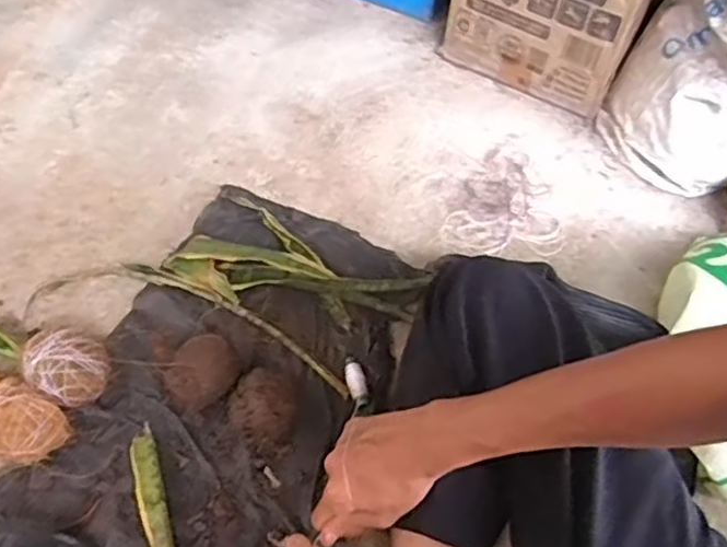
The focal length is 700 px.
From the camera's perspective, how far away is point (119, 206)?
843mm

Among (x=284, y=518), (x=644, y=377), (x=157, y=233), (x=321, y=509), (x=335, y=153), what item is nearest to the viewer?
(x=644, y=377)

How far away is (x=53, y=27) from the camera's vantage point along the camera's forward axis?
1.044 meters

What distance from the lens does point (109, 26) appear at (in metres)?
1.050

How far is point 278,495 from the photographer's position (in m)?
0.647

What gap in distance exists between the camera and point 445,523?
0.561 metres

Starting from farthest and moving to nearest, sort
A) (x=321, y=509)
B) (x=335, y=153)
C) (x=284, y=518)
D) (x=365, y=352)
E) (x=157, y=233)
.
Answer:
(x=335, y=153) > (x=157, y=233) > (x=365, y=352) > (x=284, y=518) > (x=321, y=509)

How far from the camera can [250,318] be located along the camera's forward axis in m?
0.745

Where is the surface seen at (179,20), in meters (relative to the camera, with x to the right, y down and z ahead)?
(-0.279, -0.385, 1.063)

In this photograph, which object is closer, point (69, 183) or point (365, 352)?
point (365, 352)

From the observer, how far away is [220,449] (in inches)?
26.35

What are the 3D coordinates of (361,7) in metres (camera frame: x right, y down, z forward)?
(-0.003, -0.416, 1.094)

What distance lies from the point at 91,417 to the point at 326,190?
1.247ft

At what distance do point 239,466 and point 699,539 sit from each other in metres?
0.393

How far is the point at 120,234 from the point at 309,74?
1.204 ft

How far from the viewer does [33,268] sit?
31.25 inches

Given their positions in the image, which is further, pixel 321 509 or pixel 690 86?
pixel 690 86

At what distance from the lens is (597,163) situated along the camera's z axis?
91.5cm

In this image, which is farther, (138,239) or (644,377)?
(138,239)

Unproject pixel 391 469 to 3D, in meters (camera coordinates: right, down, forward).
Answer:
(0.022, 0.150, 0.536)

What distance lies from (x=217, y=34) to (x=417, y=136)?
1.173 ft

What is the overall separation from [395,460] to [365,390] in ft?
0.530

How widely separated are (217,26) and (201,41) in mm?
38
